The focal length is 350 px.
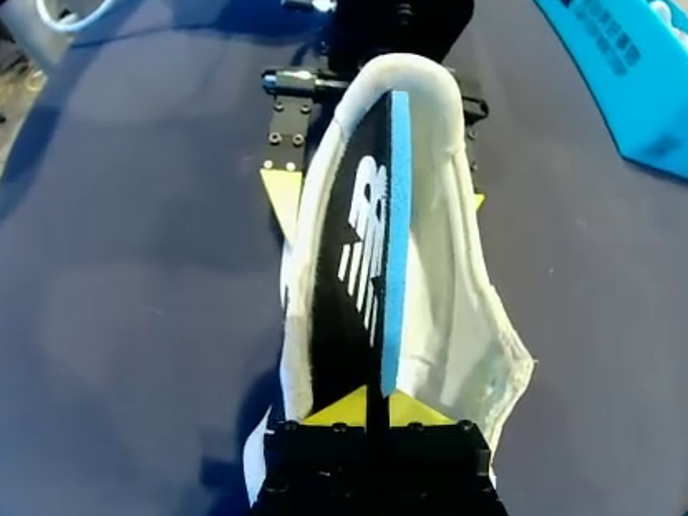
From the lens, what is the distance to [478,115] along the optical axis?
18.2cm

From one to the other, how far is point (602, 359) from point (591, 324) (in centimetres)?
3.0

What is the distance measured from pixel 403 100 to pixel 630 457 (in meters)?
0.310

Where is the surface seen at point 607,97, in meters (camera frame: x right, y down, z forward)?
(0.292, -0.186, 0.279)

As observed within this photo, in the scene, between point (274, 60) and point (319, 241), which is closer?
point (319, 241)

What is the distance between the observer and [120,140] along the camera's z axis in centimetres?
22.7

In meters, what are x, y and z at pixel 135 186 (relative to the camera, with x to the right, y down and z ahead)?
(-0.152, -0.051, 0.216)

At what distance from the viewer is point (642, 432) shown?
183mm

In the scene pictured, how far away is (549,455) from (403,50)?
0.883ft

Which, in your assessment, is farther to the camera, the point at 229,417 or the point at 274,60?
the point at 274,60

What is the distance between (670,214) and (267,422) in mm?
439

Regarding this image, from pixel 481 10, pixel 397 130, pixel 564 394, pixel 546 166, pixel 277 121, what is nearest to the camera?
pixel 397 130

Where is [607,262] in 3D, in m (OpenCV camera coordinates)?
(0.218, 0.004, 0.230)

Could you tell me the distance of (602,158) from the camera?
0.883ft

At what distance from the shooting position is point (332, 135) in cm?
12.2

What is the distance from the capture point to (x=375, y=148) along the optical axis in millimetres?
108

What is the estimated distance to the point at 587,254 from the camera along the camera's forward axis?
23.0cm

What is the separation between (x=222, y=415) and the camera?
17.6cm

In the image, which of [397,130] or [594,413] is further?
[594,413]

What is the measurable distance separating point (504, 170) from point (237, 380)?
241 mm

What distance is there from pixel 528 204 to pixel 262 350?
0.215 m

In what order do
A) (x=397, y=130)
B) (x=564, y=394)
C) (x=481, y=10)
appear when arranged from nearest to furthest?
(x=397, y=130), (x=564, y=394), (x=481, y=10)

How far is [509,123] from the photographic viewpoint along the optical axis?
265mm
